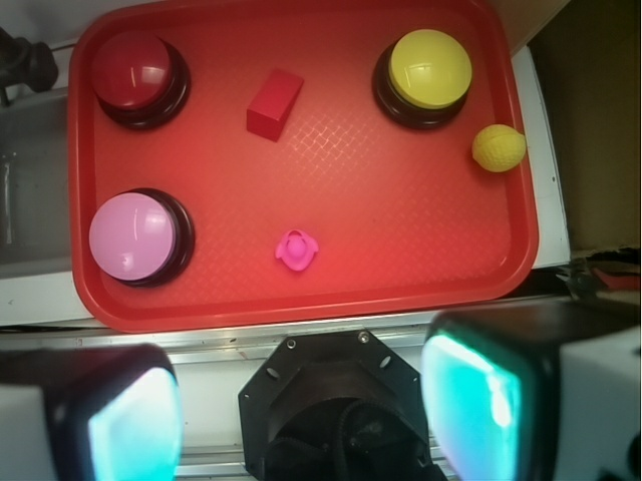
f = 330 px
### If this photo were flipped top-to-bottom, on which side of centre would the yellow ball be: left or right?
right

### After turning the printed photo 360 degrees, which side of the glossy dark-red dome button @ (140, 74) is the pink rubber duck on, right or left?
right

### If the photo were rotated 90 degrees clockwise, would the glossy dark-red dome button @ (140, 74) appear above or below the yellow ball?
above

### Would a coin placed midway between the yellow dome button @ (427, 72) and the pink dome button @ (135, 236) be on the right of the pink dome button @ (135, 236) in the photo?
yes

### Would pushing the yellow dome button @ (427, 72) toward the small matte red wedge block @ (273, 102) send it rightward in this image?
no

